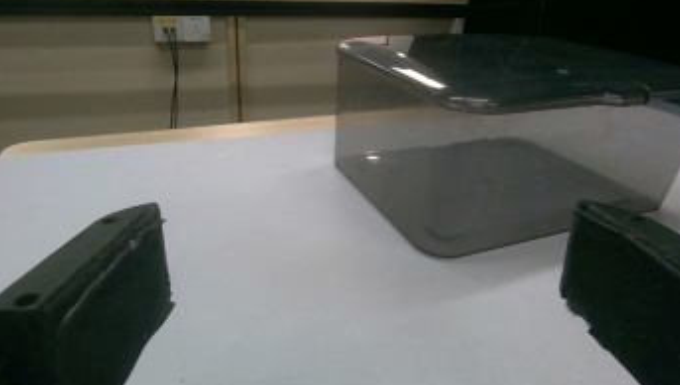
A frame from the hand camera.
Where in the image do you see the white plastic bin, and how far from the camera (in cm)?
Not in frame.

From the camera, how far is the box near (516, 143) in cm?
24.3

